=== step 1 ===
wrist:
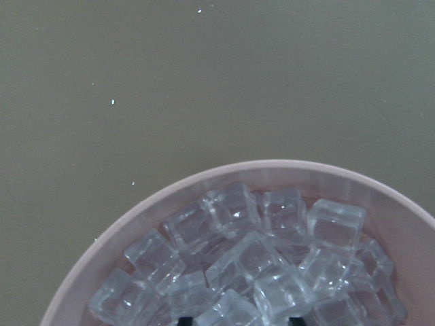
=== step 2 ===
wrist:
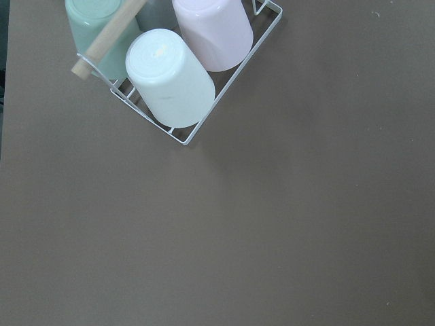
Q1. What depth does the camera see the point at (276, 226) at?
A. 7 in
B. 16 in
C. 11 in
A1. B.

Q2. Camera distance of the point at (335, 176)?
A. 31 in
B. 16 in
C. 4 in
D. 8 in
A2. B.

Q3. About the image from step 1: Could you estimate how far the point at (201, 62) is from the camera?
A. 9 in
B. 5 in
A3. A.

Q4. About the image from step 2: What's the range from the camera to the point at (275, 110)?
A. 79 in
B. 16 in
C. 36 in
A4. B.

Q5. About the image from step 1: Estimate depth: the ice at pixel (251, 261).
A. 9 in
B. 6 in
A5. B.

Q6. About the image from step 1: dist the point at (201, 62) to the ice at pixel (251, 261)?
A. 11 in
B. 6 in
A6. B.

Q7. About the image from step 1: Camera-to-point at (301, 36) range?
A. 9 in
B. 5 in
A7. A.

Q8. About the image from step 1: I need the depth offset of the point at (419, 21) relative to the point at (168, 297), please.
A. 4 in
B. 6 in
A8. A.

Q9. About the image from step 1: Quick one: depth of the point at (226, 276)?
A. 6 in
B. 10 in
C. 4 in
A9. A.

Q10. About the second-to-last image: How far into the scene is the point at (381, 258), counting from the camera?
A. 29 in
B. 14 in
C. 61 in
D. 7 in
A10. D.

